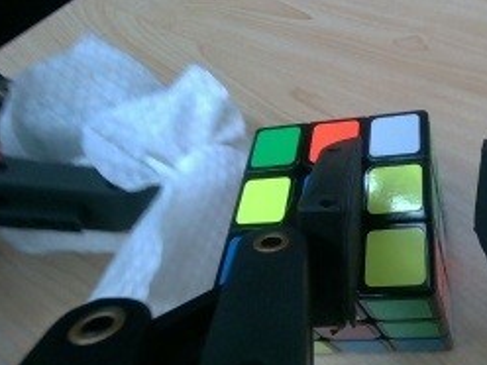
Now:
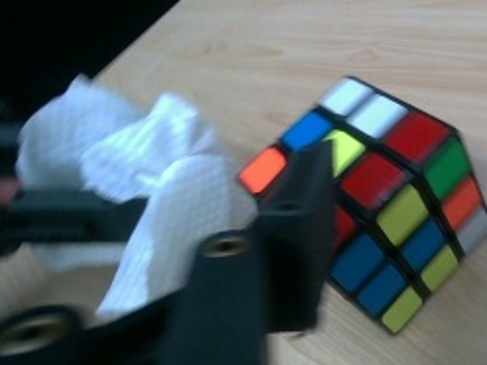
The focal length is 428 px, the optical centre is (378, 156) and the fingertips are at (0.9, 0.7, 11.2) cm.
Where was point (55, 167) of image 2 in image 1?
[46, 134]
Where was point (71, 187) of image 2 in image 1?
[63, 160]
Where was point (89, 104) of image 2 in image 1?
[98, 64]
